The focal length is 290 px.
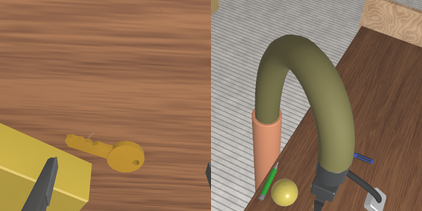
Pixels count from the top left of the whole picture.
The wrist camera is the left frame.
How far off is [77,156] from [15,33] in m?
0.07

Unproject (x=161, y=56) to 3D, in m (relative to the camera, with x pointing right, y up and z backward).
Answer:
(0.025, 0.022, -0.128)

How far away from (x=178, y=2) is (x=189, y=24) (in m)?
0.01

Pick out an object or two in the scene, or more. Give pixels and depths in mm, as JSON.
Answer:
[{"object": "key", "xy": [114, 153], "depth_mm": 157}, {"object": "box", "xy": [15, 170], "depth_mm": 135}]

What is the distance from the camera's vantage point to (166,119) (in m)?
0.15

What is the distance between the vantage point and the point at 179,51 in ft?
0.41

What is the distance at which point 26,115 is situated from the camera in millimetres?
149

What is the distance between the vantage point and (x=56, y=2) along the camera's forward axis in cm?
11.6

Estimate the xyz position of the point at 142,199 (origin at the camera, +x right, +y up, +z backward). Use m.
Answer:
(0.024, -0.060, -0.185)

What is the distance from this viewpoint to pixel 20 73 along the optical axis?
5.31 inches

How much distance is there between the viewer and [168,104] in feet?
0.47

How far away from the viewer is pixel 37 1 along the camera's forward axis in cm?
11.6

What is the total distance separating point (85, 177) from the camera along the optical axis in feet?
0.51
